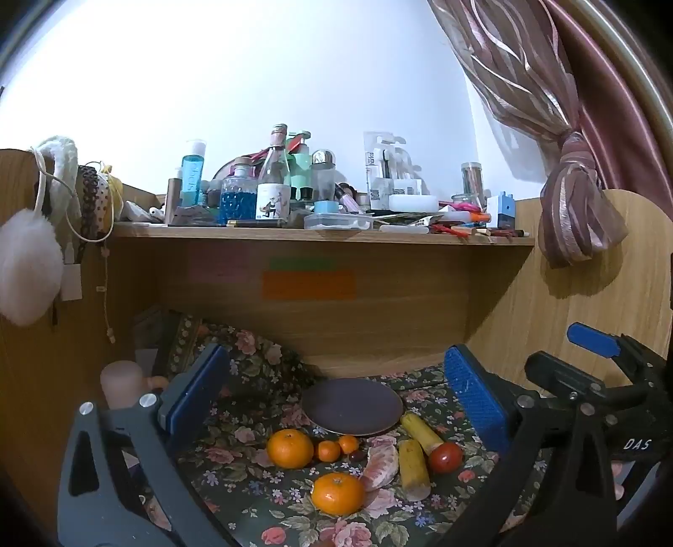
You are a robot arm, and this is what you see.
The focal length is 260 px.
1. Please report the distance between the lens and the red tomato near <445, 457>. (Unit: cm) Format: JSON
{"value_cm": 26.2}
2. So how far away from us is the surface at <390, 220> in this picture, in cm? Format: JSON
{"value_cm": 38.9}
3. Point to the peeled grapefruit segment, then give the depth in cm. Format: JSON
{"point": [381, 465], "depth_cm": 28.0}
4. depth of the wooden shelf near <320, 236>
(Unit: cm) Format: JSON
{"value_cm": 33.7}
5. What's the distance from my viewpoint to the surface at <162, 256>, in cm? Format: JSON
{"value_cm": 49.0}
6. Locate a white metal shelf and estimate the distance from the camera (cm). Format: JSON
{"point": null, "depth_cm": null}
